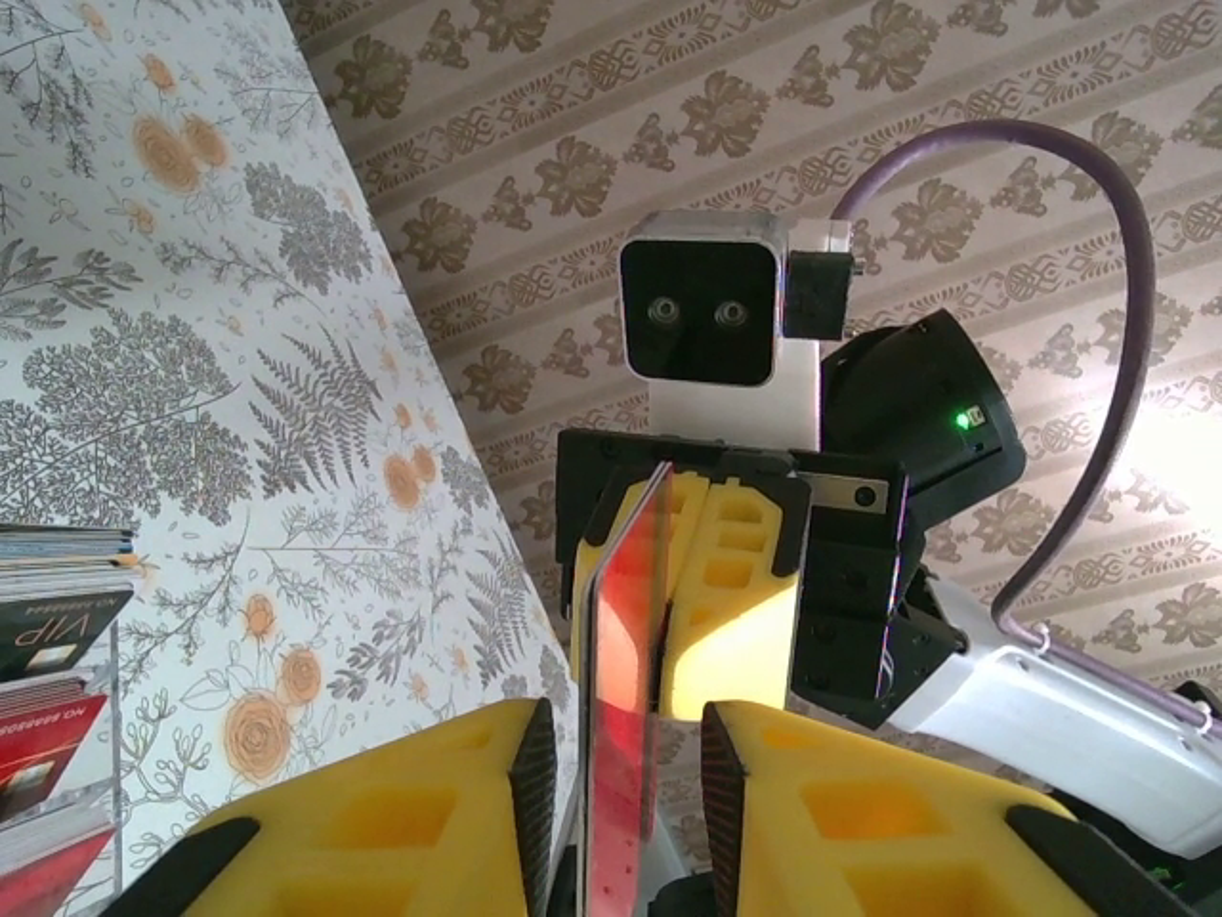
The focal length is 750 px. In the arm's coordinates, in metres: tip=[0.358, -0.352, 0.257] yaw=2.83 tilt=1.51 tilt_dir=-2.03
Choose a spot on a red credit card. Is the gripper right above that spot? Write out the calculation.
Red credit card: at (615, 767)
Where the gripper would land: left of the picture
Gap right in the picture ≈ 0.031 m
Gap up in the picture ≈ 0.017 m
Picture right, in the arm's axes = (cos(yaw), sin(yaw)) = (cos(2.83), sin(2.83)) = (-0.952, 0.307)
Picture up, in the arm's axes = (-sin(yaw), cos(yaw)) = (-0.307, -0.952)
Move = gap right · picture right + gap up · picture up = 0.031 · (-0.952, 0.307) + 0.017 · (-0.307, -0.952) = (-0.035, -0.007) m
Target = tip + move = (0.358, -0.352) + (-0.035, -0.007) = (0.323, -0.359) m
Length of the move = √((-0.035)² + (-0.007)²) = 0.036 m
Lined up (within 0.02 m)? 0.036 ≥ 0.02, so no
